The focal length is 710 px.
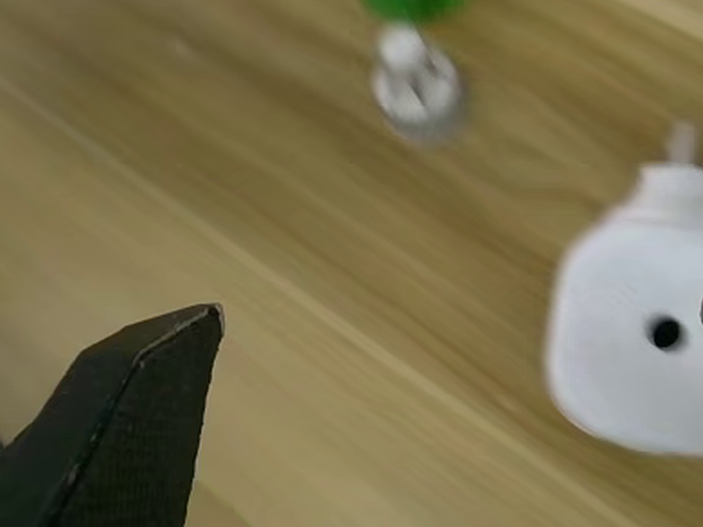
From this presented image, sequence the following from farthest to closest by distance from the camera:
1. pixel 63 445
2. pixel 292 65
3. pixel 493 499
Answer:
pixel 292 65 > pixel 493 499 > pixel 63 445

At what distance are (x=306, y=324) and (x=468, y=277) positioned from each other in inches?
2.12

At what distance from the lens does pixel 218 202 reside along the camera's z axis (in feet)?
0.794

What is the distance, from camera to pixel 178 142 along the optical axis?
250mm

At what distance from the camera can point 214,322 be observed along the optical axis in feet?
0.333

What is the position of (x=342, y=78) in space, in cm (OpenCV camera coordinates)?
(-0.3, -6.3, 23.7)

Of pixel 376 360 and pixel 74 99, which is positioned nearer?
pixel 376 360

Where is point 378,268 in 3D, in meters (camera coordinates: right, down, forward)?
(0.009, 0.002, 0.223)

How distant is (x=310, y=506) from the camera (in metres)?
0.215

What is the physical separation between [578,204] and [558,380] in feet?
0.214

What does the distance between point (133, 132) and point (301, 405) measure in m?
0.116

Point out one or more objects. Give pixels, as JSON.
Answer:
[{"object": "heater", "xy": [664, 333]}]

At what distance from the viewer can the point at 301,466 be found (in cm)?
21.9

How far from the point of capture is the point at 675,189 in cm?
16.8

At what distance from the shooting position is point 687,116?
205mm

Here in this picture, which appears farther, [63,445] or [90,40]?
[90,40]

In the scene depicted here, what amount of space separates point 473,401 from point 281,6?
0.152 meters

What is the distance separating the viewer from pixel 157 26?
0.262 meters
